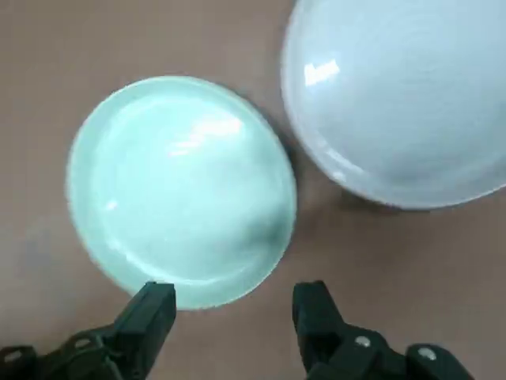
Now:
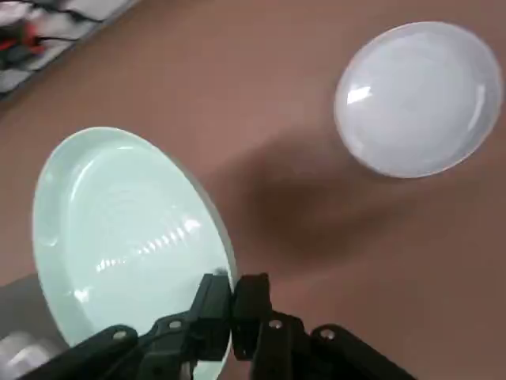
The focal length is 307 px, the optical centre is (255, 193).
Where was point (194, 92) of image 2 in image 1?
[35, 59]
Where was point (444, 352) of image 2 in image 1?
out of view
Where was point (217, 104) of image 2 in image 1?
[77, 80]
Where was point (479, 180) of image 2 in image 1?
out of view
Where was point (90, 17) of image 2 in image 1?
out of view
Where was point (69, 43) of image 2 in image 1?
out of view
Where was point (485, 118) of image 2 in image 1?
out of view
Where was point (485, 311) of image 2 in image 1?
out of view
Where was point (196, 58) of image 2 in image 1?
out of view
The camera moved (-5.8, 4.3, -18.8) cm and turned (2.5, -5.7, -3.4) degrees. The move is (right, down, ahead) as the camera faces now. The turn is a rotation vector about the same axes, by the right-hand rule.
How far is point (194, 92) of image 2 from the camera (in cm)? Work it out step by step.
Same point in image 1: (35, 59)
Lens distortion: small
Without the rotation = (35, 59) rotated by (-2.5, 5.7, 3.4) degrees = (89, 71)
Disparity in x = 89 - 194 = -105 px
Pixels from centre = 89 - 255 = -166 px
Depth = (focal length * move right - pixels from centre * move ahead) / disparity = (307 * (-5.8) - (-166) * (-18.8)) / (-105) = (-1780.6 - 3120.8) / (-105) = -4901.4 / (-105) = 46.7 cm
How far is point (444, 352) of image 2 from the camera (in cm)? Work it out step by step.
Same point in image 1: out of view, so can't triangulate
Depth ~ 42.6 cm
